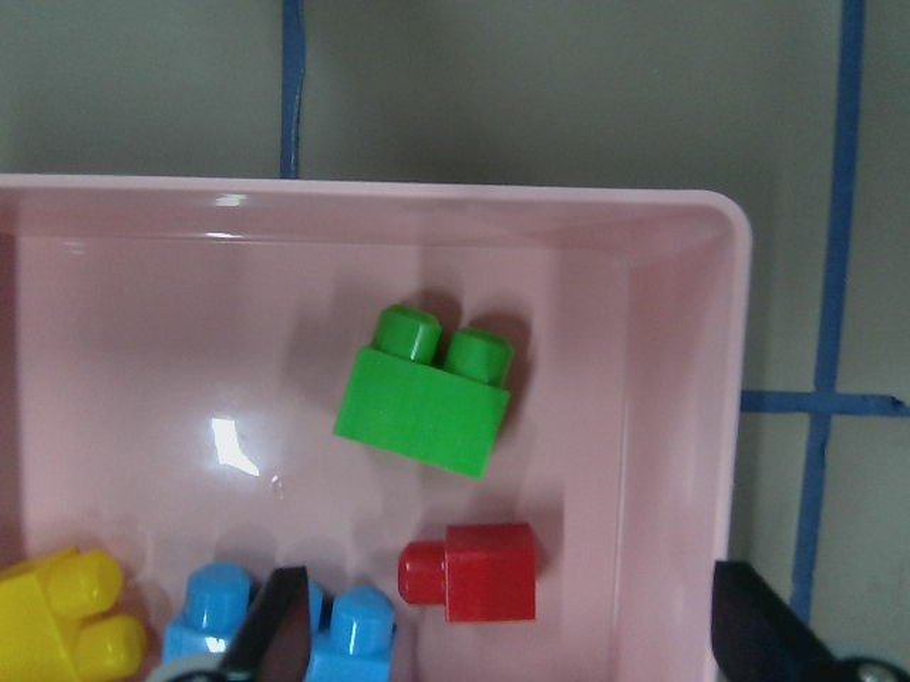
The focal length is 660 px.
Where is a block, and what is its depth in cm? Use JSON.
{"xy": [415, 408], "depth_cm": 27.4}
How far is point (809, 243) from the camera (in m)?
0.298
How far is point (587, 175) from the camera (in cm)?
29.8
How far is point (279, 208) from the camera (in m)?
0.232
